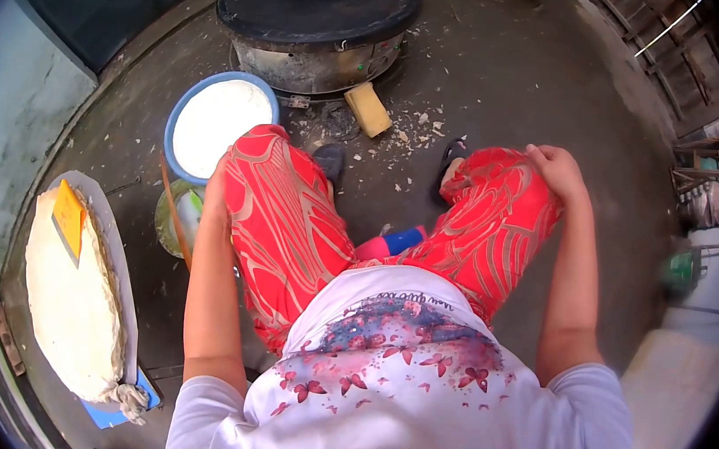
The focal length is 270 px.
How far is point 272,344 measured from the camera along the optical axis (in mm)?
394

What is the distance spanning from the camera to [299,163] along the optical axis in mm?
344

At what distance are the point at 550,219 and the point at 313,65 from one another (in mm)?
631

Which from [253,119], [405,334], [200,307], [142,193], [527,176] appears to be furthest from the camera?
[142,193]

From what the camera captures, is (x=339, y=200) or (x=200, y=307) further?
(x=339, y=200)

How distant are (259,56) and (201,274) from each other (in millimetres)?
587

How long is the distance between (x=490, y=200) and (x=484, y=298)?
0.159 meters

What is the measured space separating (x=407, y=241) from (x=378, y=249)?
2.75 inches

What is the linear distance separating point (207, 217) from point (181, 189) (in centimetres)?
46.5

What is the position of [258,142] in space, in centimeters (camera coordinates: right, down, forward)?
(-12.6, -10.2, 31.1)

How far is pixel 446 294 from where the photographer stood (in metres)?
0.346

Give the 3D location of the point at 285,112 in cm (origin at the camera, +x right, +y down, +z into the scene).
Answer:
(-23.7, -35.8, 78.8)

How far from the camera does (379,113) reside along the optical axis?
0.712 m

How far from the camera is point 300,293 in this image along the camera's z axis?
36.2cm

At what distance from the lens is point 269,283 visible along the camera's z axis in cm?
34.9

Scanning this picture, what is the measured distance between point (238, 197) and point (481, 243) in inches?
13.97

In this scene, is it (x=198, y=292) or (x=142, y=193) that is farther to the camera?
(x=142, y=193)

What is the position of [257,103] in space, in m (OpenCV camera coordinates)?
(-0.277, -0.326, 0.640)

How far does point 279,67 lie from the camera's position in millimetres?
614

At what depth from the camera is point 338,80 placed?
696 millimetres

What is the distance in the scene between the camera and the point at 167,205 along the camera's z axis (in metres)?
0.648

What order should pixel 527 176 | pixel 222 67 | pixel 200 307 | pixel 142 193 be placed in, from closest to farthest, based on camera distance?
pixel 200 307 → pixel 527 176 → pixel 142 193 → pixel 222 67
